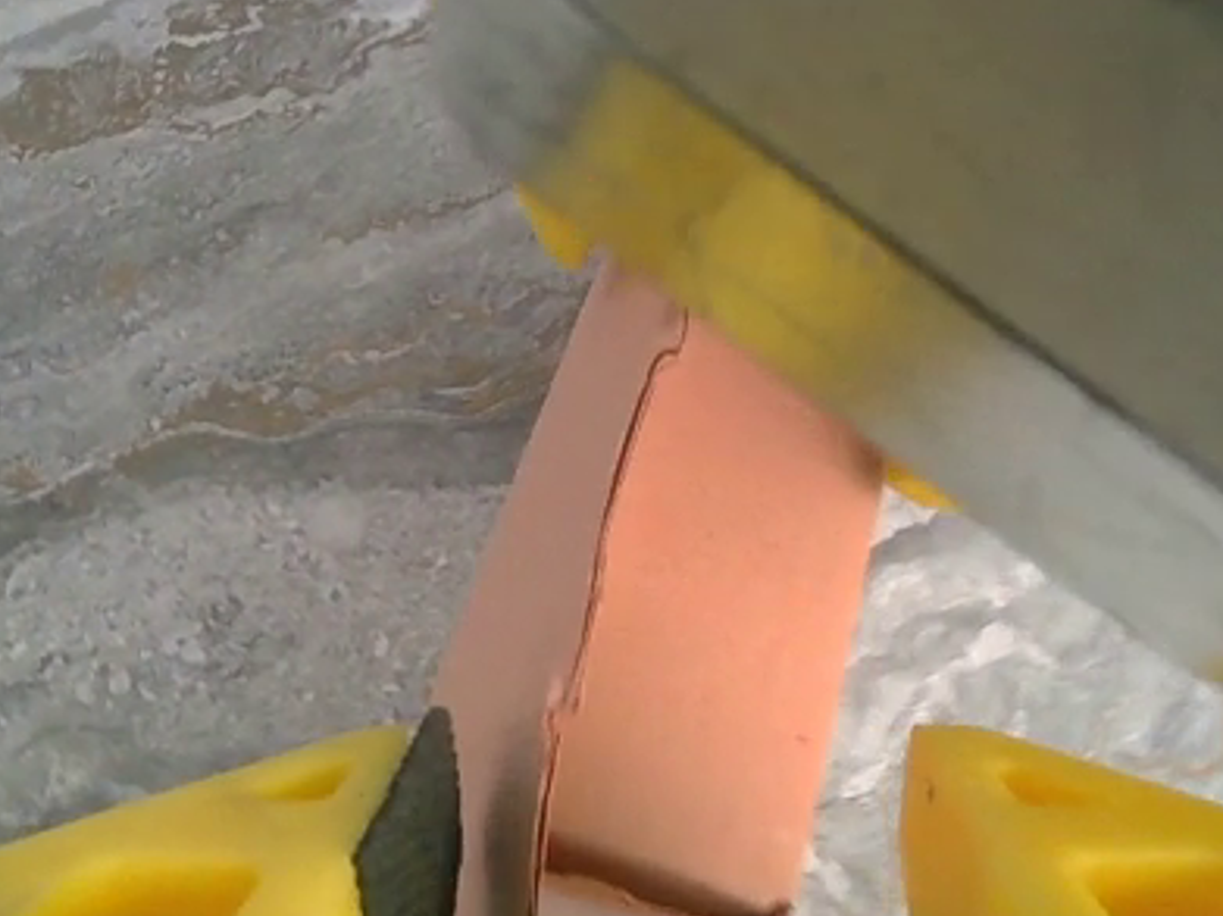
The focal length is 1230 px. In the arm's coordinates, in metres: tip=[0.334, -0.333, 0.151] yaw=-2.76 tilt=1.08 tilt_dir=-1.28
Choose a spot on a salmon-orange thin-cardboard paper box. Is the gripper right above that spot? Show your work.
Salmon-orange thin-cardboard paper box: pixel (642, 673)
Where the gripper would land: (621, 882)
Error right in the image ≈ 0.001 m
Error up in the image ≈ 0.019 m
Image right, in the arm's axes = (cos(yaw), sin(yaw)) = (cos(-2.76), sin(-2.76)) = (-0.928, -0.372)
Image up, in the arm's axes = (-sin(yaw), cos(yaw)) = (0.372, -0.928)
Move = error right × image right + error up × image up = 0.001 × (-0.928, -0.372) + 0.019 × (0.372, -0.928) = (0.006, -0.018) m
Goal = tip + move = (0.334, -0.333) + (0.006, -0.018) = (0.340, -0.351) m
Distance to move = √(0.006² + (-0.018)²) = 0.019 m
Lined up (within 0.02 m)? 0.019 < 0.02, so yes
